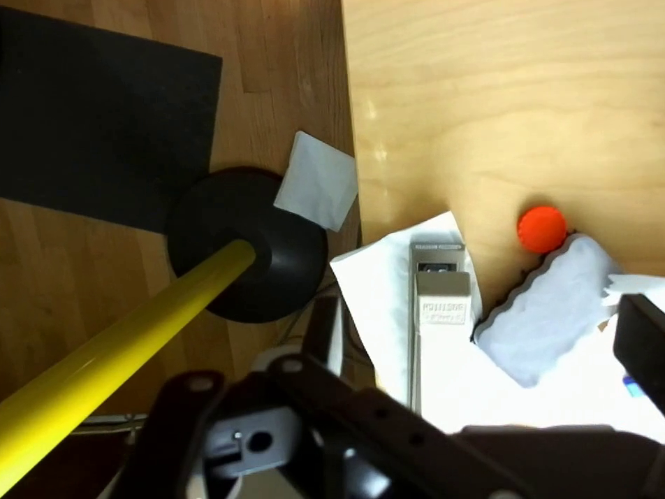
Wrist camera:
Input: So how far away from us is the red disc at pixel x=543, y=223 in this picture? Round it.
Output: Roughly 34 cm from the viewpoint.
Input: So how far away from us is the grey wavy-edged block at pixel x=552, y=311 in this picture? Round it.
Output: Roughly 33 cm from the viewpoint.
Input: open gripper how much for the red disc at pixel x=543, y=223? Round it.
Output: About 3 cm.
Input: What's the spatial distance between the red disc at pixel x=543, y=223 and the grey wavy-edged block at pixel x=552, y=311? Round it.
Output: Best guess: 6 cm.
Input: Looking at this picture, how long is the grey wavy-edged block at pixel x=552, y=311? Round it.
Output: Roughly 10 cm.
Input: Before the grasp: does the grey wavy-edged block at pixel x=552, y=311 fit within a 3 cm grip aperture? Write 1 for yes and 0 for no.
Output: 0
